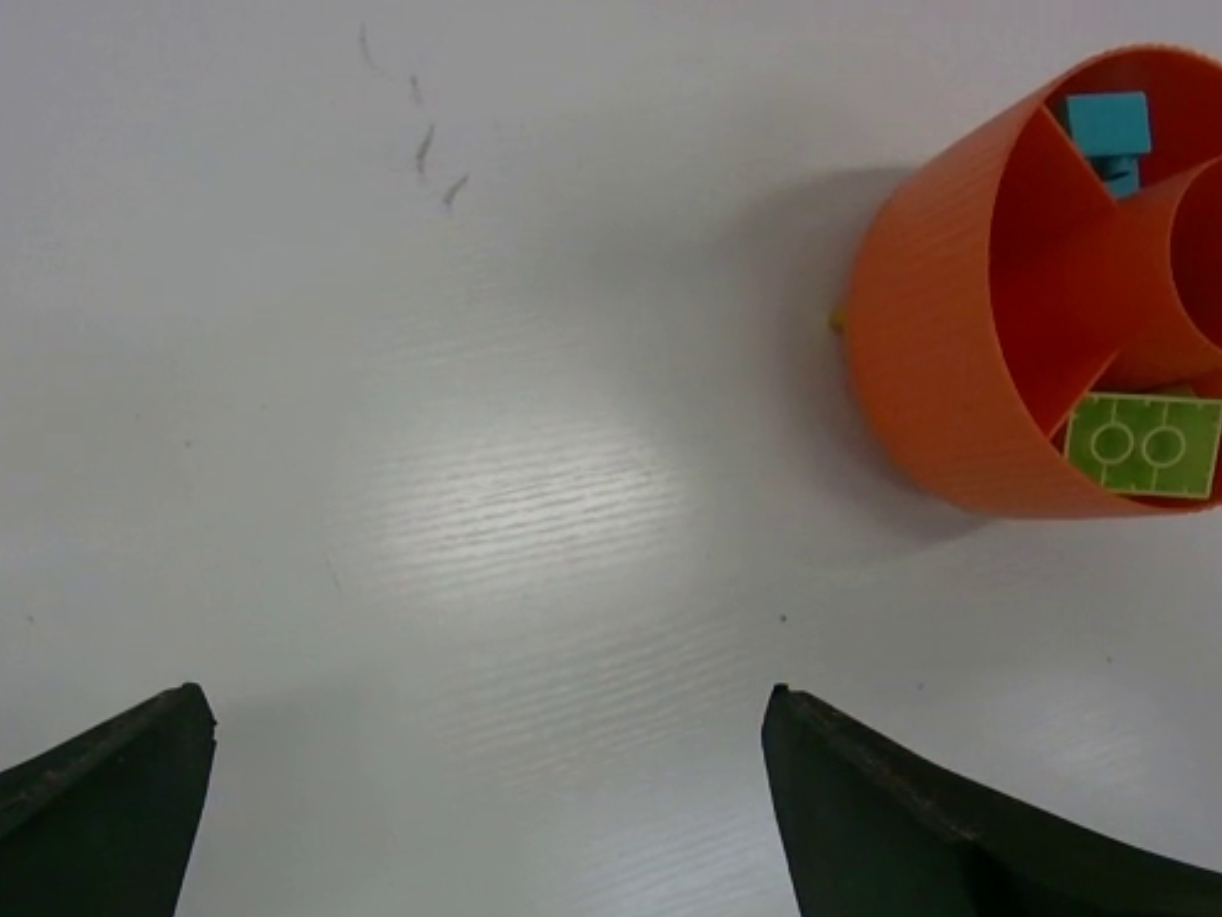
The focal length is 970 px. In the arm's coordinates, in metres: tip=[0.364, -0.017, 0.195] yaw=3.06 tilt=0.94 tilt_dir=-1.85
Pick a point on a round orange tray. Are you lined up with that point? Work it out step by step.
Round orange tray: pixel (1013, 294)
Spot straight below the gripper: (366, 672)
Error right in the picture ≈ 0.215 m
Error up in the picture ≈ 0.127 m
Picture right, in the arm's axes = (cos(yaw), sin(yaw)) = (cos(3.06), sin(3.06)) = (-0.997, 0.082)
Picture up, in the arm's axes = (-sin(yaw), cos(yaw)) = (-0.082, -0.997)
Move = error right × picture right + error up × picture up = 0.215 × (-0.997, 0.082) + 0.127 × (-0.082, -0.997) = (-0.225, -0.109) m
New position = tip + move = (0.364, -0.017) + (-0.225, -0.109) = (0.139, -0.126) m
Distance to move = √((-0.225)² + (-0.109)²) = 0.250 m
Lined up (within 0.02 m)? 0.250 ≥ 0.02, so no
